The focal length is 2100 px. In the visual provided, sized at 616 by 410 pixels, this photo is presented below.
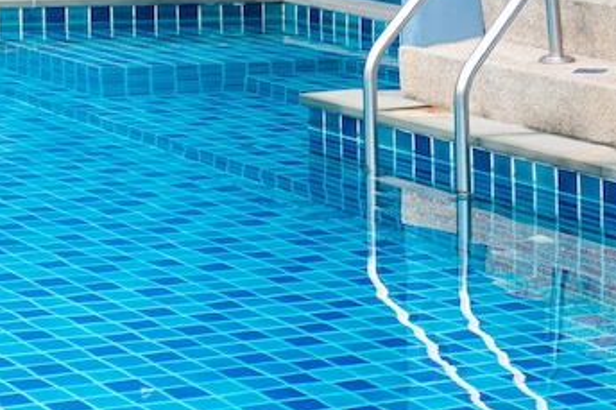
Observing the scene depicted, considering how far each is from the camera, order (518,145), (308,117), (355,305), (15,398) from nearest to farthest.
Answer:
(15,398) < (355,305) < (518,145) < (308,117)

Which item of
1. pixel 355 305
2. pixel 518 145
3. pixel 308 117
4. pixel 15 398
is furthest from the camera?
pixel 308 117

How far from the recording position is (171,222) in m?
6.56

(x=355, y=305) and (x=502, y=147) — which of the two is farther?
(x=502, y=147)

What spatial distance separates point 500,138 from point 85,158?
1666 millimetres

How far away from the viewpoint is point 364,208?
680 cm

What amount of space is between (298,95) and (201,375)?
441 cm

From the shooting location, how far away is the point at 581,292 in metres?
5.65

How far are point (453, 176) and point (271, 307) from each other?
1550mm

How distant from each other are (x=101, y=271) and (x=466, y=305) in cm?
107

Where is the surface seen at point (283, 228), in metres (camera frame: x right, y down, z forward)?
(-0.07, 0.07, 6.49)

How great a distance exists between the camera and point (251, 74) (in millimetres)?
9836

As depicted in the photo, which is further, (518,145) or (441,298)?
(518,145)

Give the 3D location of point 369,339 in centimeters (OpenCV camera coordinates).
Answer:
(15, 33, 518)

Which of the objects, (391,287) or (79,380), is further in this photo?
(391,287)

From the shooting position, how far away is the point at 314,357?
16.5 ft

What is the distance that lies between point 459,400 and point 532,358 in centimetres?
39

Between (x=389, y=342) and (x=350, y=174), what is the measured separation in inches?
89.6

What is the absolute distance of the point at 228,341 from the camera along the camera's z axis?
5.16 m

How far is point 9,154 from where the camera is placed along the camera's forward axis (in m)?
7.73

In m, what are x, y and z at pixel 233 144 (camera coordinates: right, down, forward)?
(-0.28, -0.23, 7.91)

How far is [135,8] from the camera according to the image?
1158 centimetres

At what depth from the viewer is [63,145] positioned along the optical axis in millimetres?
7962
